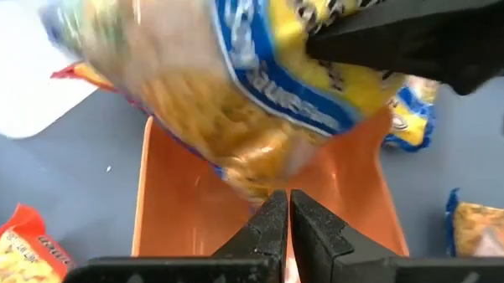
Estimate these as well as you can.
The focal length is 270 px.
the yellow-blue soy sauce packet near (411, 103) horizontal side vs hand: Right
alignment offset from the gripper axis to the red-orange ramen packet near (33, 263): Left 14 cm, down 5 cm
TCP approach distance the red-orange ramen packet near (33, 263): 2 cm
